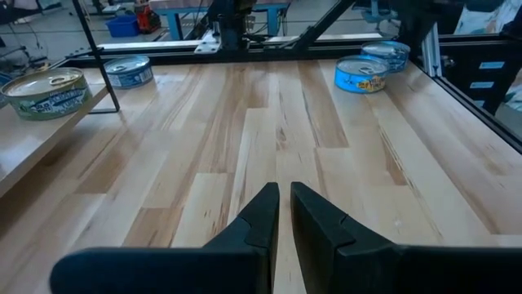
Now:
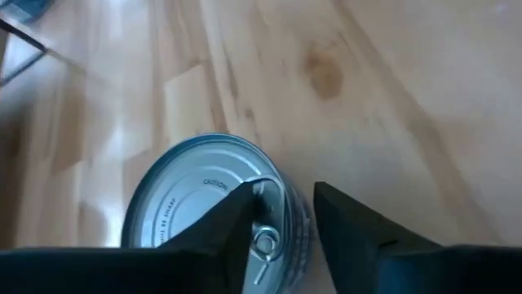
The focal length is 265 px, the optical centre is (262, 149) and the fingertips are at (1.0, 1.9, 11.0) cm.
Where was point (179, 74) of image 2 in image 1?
[210, 172]
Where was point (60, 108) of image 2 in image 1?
[110, 150]
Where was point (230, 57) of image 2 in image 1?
[246, 179]
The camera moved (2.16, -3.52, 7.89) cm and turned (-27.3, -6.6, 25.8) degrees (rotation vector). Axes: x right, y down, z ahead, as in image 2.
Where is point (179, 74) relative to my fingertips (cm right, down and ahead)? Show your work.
Same point in image 1: (210, 172)
Lens distortion: small
Without the rotation = (210, 172) rotated by (27.3, 6.6, -25.8) degrees = (225, 60)
Disparity in x = 225 - 179 = 46 px
Pixels from centre = 225 - 262 = -37 px
Depth = (focal length * move right - pixels from centre * move ahead) / disparity = (265 * 2.16 - (-37) * 7.89) / 46 = (572.4 - (-291.93)) / 46 = 864.33 / 46 = 18.8 cm
Right of the camera = (x - centre x) * depth / focal length = (179 - 262) * 18.8 / 265 = -5.9 cm
Down from the camera = (y - centre y) * depth / focal length = (74 - 149) * 18.8 / 265 = -5.3 cm
From the fingertips = (right, down, depth) - fingertips = (-5.9, -5.3, 18.8) - (1.0, 1.9, 11.0) = (-6.9, -7.2, 7.8) cm
If I closed now, would that point be between the fingertips? no
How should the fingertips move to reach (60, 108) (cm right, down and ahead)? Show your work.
Same point in image 1: (110, 150)
Lens distortion: small
Without the rotation = (110, 150) rotated by (27.3, 6.6, -25.8) degrees = (128, 86)
Disparity in x = 128 - 60 = 68 px
Pixels from centre = 128 - 262 = -134 px
Depth = (focal length * move right - pixels from centre * move ahead) / disparity = (265 * 2.16 - (-134) * 7.89) / 68 = (572.4 - (-1057.26)) / 68 = 1629.66 / 68 = 24.0 cm
Right of the camera: about -18.5 cm
Down from the camera: about -3.8 cm
From the fingertips = (right, down, depth) - fingertips = (-18.5, -3.8, 24.0) - (1.0, 1.9, 11.0) = (-19.5, -5.7, 13.0) cm
If I closed now, would that point be between the fingertips? no
